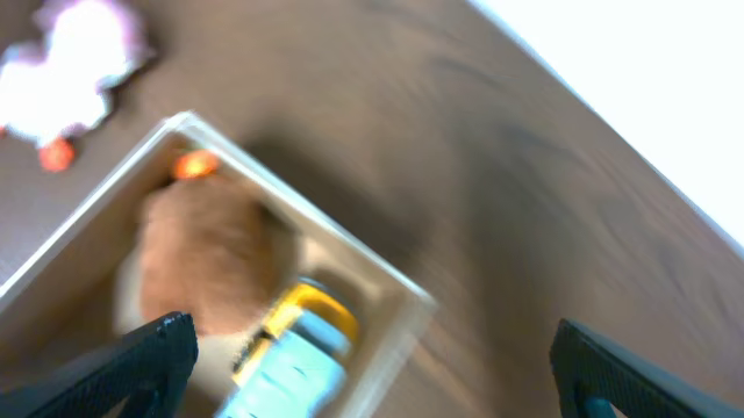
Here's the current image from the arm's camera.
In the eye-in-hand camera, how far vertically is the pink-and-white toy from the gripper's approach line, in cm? 4.7 cm up
